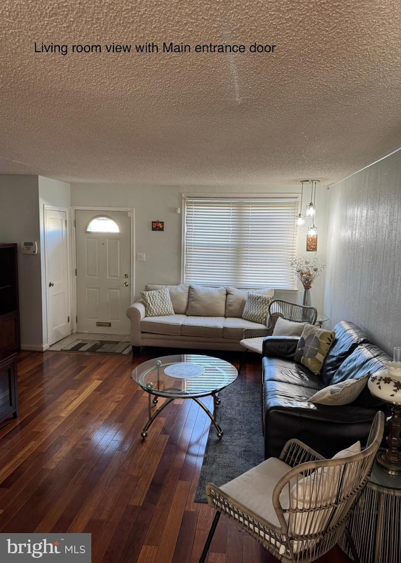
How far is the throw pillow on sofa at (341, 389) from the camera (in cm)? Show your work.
Edges: (307, 401), (367, 380)
True span ≈ 40.7 cm
Span in the image = √((367 - 307)² + (401 - 380)²) = 64 px
Focal length ≈ 390 px
Distance from the camera = focal length × true span / span in the image = 390 × 40.7 / 64 = 248.0 cm
